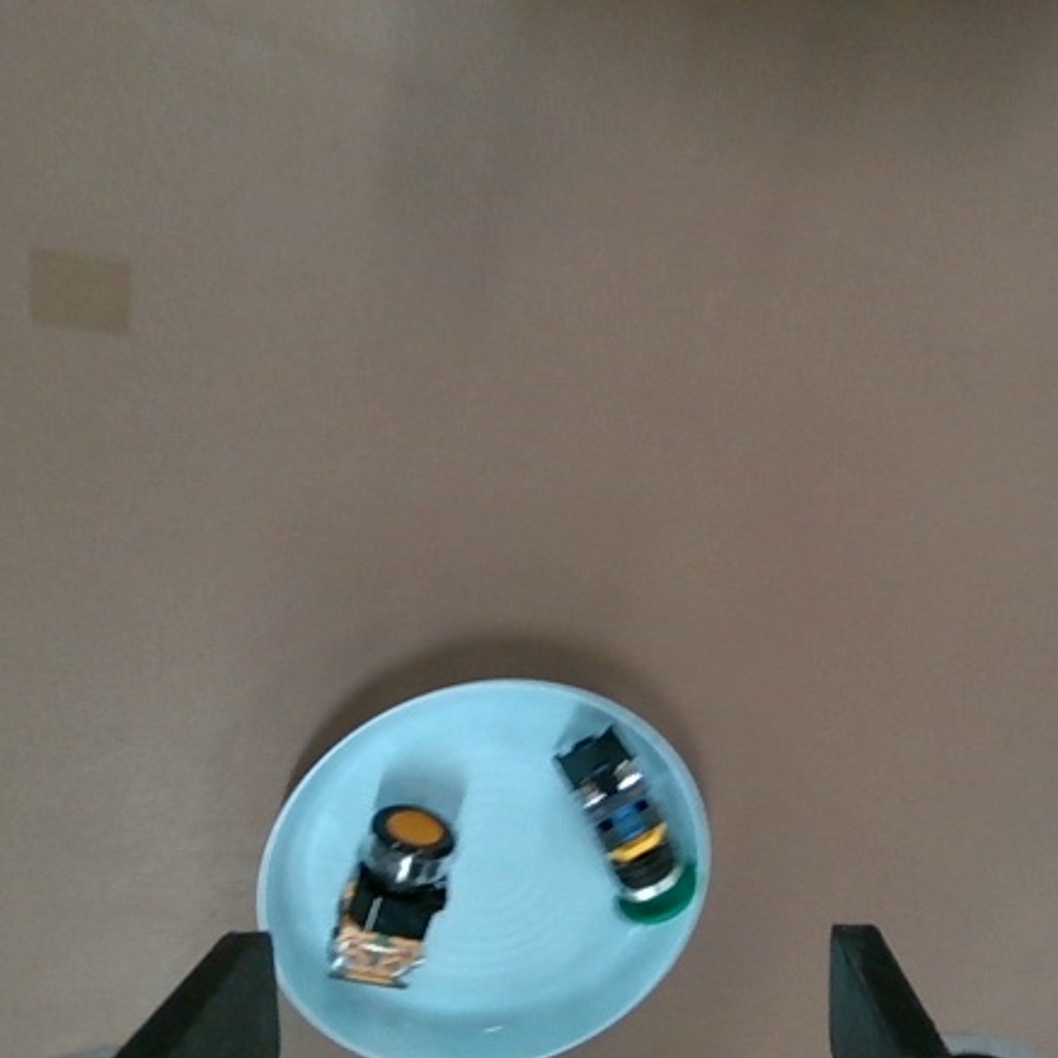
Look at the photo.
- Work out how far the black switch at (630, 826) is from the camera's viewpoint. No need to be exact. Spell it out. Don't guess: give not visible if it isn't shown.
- Fifteen inches.
